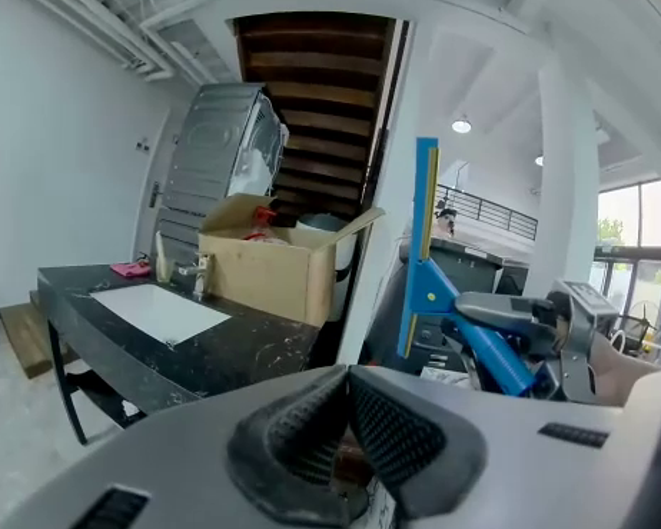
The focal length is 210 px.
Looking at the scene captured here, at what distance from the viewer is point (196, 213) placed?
1.102 meters

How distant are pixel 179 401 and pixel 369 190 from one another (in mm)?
2634

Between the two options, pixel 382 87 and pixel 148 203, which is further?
pixel 148 203

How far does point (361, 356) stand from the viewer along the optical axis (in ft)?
4.146

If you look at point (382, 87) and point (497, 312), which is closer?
point (497, 312)

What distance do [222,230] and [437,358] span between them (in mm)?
1263

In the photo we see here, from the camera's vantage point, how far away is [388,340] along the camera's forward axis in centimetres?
109.9

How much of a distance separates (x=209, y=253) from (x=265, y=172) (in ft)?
2.599

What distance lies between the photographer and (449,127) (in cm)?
501.3

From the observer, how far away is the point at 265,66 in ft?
4.626

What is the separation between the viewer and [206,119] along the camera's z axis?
1.051m

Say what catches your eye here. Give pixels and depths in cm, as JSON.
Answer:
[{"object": "squeegee", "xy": [429, 273], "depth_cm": 23.3}]

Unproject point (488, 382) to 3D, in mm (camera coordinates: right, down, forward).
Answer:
(152, 116, 165)

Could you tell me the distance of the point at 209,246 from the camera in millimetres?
815

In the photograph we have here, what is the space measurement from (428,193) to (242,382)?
45.7 cm

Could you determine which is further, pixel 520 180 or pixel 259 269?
pixel 520 180

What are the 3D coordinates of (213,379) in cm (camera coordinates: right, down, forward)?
(-23.1, 22.7, 37.2)

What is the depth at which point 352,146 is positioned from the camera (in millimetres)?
1968
